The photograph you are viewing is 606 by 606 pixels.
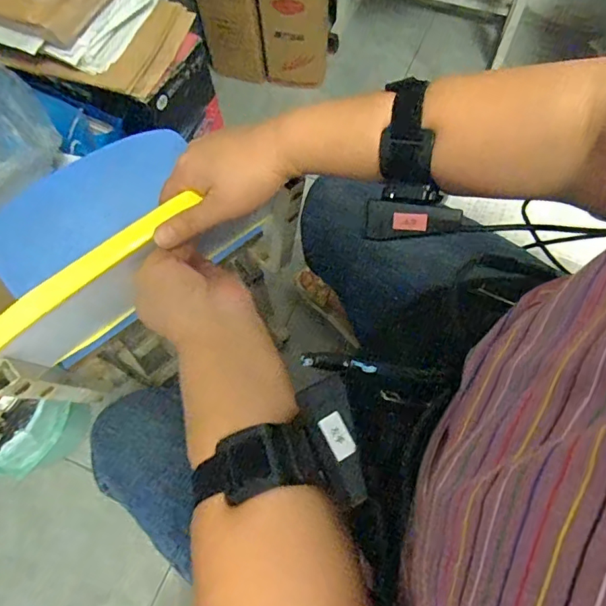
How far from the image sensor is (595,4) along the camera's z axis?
148.3 centimetres

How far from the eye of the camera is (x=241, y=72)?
141.0 cm

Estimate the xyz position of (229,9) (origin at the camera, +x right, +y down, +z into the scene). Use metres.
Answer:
(-0.190, -0.768, 1.247)

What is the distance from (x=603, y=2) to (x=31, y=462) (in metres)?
1.97

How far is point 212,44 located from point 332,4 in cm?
39.5

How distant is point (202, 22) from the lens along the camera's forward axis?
51.87 inches

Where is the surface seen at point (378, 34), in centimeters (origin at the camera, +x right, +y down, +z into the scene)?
(24.0, -85.6, 149.3)

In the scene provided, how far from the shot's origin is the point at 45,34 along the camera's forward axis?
0.84m

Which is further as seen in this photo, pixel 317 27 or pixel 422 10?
pixel 422 10

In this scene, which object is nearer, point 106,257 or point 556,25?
point 106,257

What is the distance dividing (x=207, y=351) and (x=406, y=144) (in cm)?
18.9

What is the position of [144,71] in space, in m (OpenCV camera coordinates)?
(-0.304, -0.448, 0.938)

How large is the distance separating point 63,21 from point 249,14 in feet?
1.82

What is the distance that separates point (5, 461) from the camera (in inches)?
32.03

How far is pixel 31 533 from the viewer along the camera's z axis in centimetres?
95.6

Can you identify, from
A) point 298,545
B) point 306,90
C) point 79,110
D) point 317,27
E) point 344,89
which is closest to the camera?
point 298,545

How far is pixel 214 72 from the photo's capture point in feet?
4.72

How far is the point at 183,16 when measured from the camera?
100.8cm

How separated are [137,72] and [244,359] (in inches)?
32.57

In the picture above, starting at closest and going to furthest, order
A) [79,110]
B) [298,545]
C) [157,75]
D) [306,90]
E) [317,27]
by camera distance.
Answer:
[298,545], [157,75], [79,110], [317,27], [306,90]

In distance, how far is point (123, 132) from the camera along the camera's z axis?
3.545 ft

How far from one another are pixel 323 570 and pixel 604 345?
6.67 inches
